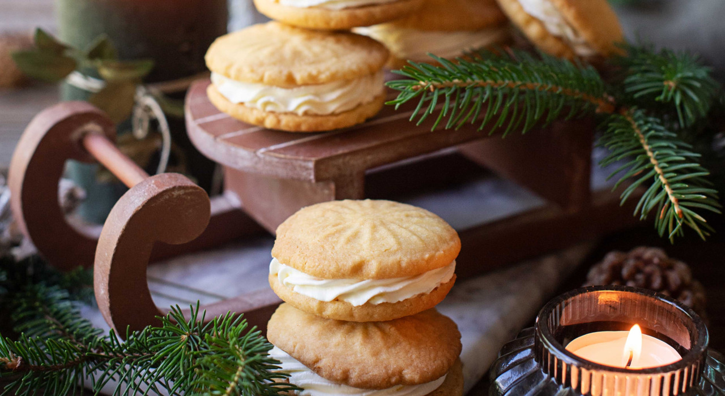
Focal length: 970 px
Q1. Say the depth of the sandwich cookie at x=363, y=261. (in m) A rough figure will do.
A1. Depth: 0.30 metres.

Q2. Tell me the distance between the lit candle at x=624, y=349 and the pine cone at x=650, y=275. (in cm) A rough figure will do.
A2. 9 centimetres or so.

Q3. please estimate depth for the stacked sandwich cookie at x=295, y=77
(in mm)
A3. Looks like 355 millimetres.

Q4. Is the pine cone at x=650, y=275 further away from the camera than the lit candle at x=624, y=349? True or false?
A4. true

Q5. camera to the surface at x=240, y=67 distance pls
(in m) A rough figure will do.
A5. Somewhere near 0.36 metres.

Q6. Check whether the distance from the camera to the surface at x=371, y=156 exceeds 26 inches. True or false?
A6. false

